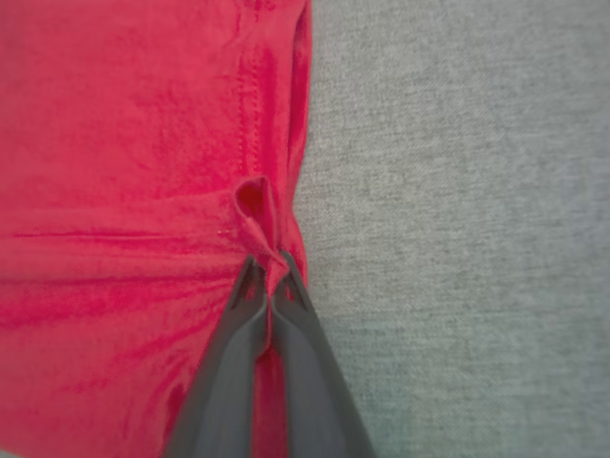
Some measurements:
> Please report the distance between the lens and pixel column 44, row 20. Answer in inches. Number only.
4.8
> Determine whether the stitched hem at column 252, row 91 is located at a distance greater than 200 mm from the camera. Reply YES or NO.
NO
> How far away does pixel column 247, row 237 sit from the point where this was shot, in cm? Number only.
9.4
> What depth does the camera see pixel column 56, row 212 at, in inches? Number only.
4.0
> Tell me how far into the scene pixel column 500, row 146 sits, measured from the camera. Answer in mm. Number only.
102
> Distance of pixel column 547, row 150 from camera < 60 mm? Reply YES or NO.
NO
